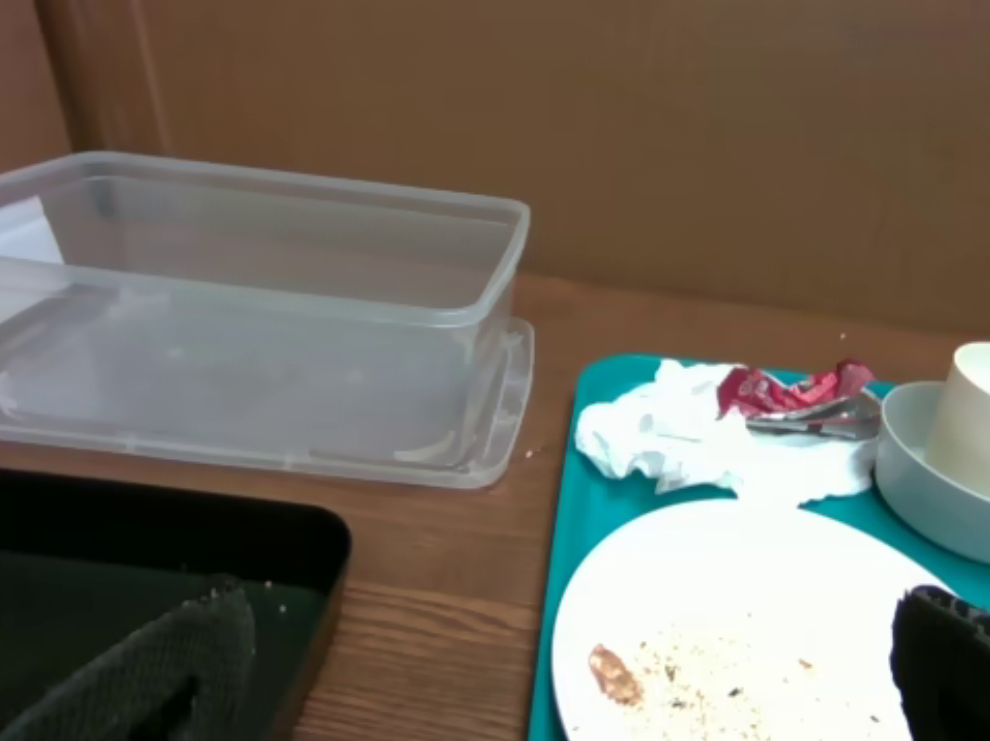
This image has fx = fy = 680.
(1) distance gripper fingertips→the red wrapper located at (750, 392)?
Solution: 323 millimetres
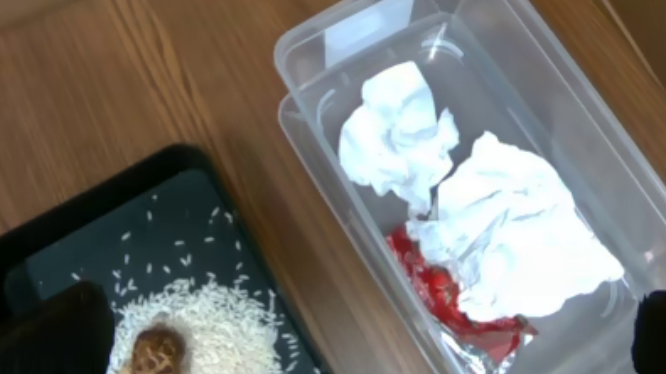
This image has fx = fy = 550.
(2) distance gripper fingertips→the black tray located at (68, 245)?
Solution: 396 millimetres
